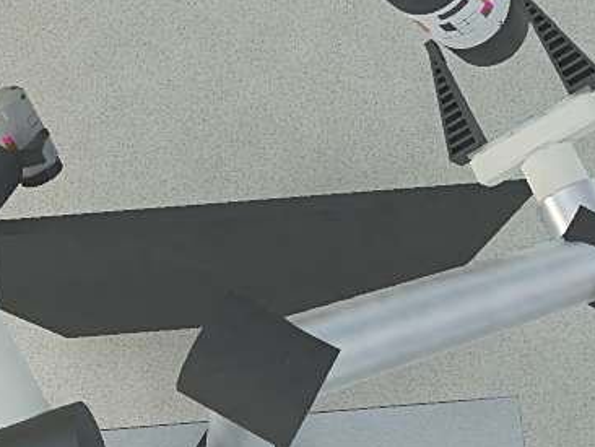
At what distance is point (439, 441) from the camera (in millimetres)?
1086

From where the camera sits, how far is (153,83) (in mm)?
2040

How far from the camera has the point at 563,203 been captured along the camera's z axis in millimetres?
780

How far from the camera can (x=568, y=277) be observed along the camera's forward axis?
723mm

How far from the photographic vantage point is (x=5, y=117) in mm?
1040

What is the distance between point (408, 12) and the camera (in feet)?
2.521

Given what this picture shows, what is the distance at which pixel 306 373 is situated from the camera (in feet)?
1.870

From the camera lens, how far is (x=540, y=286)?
0.707m

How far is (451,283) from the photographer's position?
675 millimetres
